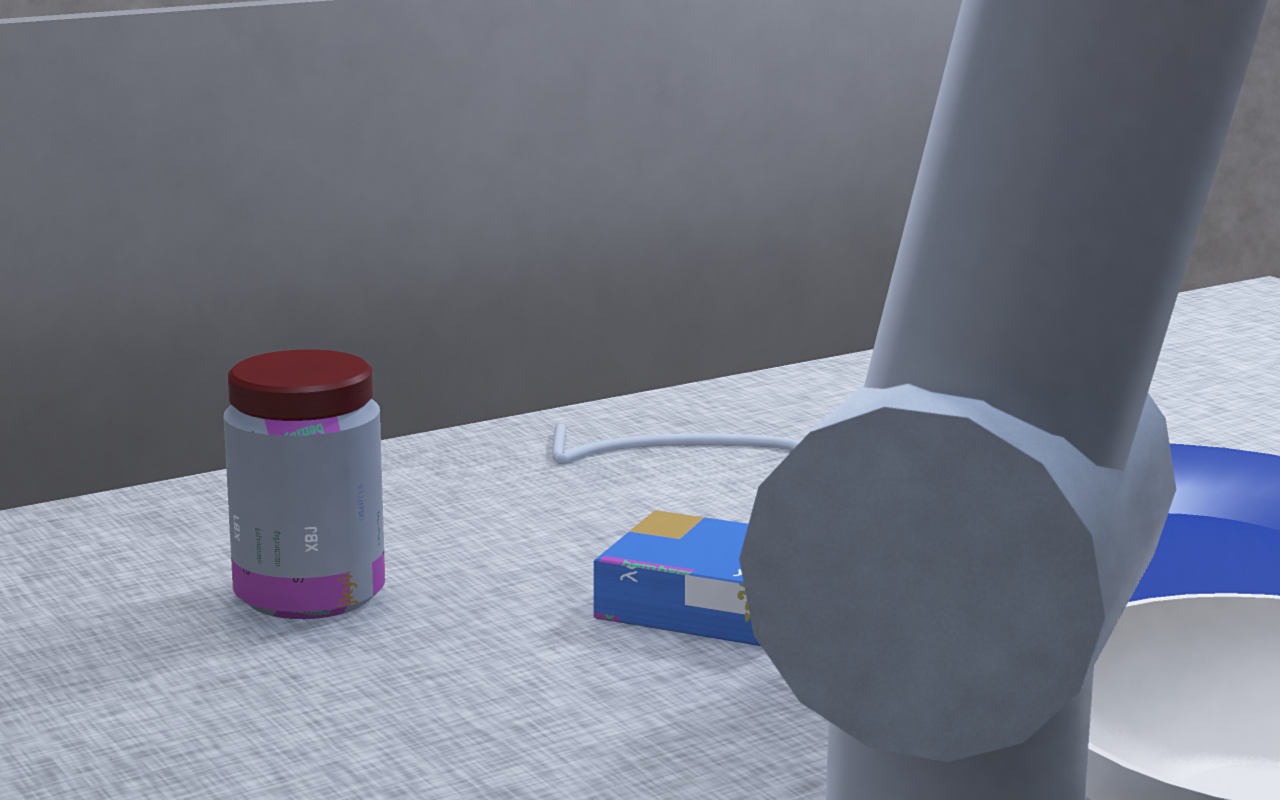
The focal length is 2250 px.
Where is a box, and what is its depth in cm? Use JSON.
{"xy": [676, 577], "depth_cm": 95.4}
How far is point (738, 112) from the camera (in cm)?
152.0
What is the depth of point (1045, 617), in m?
0.582
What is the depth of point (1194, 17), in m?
0.551
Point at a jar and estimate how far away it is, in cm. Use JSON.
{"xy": [304, 483], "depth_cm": 95.0}
